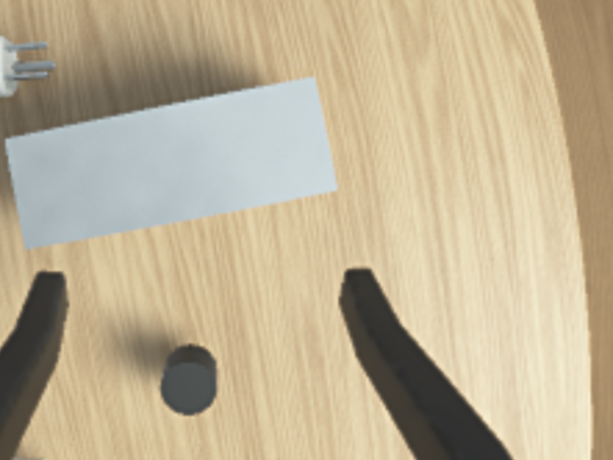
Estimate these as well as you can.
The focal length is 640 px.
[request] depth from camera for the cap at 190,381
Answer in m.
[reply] 0.247 meters
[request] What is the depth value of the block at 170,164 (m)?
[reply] 0.213 meters
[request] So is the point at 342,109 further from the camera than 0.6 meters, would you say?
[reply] Nope
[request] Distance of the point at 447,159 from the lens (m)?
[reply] 0.285 meters
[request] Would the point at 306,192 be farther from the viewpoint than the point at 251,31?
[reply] Nope
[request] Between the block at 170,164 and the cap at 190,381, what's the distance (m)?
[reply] 0.089 meters
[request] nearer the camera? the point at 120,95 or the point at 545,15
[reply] The point at 120,95
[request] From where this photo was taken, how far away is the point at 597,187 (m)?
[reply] 1.187 meters
